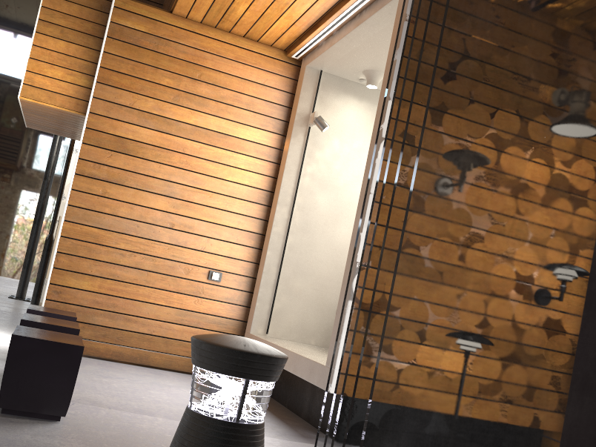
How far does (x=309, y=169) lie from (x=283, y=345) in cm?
171

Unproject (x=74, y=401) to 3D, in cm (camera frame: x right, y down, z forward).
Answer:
(-128, 102, 368)

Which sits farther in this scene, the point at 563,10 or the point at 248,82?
the point at 248,82

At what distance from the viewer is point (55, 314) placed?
4.53m

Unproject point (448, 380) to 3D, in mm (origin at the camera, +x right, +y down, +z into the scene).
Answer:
(324, 340, 1424)

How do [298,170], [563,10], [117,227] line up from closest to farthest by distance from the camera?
[563,10] → [117,227] → [298,170]

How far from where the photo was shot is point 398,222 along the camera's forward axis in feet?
4.88

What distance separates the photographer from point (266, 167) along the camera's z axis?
19.7 ft

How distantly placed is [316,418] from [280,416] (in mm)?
283

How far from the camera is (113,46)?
5589 mm

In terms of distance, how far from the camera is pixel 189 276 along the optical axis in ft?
18.8

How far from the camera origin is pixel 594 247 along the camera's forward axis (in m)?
1.57

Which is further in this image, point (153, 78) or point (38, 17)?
point (38, 17)

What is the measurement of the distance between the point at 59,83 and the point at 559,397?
20.1 feet

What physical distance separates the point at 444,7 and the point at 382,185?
1.42ft

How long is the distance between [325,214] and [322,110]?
951mm

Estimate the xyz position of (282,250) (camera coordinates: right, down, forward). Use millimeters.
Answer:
(-143, 245, 5845)

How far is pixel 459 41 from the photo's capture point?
1.47 m

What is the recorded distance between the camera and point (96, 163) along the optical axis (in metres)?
5.52

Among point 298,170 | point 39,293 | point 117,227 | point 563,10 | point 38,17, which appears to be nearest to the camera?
point 563,10

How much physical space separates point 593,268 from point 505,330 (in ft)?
0.91

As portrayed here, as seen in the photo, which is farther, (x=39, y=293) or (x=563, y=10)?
(x=39, y=293)

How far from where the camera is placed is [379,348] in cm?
138
